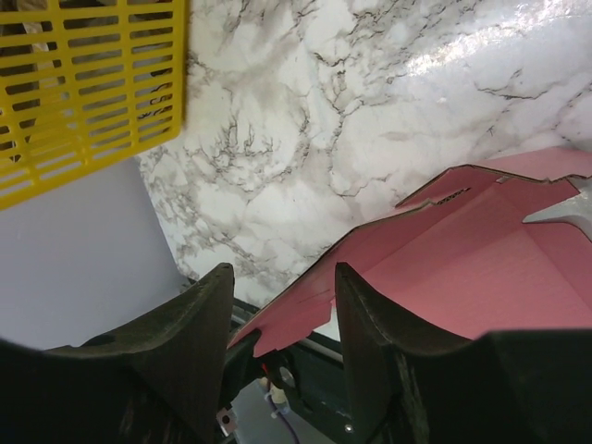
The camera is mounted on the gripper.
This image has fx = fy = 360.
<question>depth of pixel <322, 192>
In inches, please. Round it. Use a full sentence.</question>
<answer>Pixel <322, 192> sits 11 inches from the camera.</answer>
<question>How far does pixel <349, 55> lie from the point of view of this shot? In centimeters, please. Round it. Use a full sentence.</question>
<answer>The range from the camera to pixel <349, 55> is 22 centimeters.</answer>
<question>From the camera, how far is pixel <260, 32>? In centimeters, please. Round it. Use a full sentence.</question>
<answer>The range from the camera to pixel <260, 32> is 27 centimeters.</answer>
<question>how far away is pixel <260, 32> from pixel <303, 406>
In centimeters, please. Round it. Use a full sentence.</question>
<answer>As the crow flies, pixel <303, 406> to pixel <260, 32> is 42 centimeters.</answer>
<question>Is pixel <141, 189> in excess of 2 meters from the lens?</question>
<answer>No</answer>
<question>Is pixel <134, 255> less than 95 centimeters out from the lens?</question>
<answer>Yes</answer>
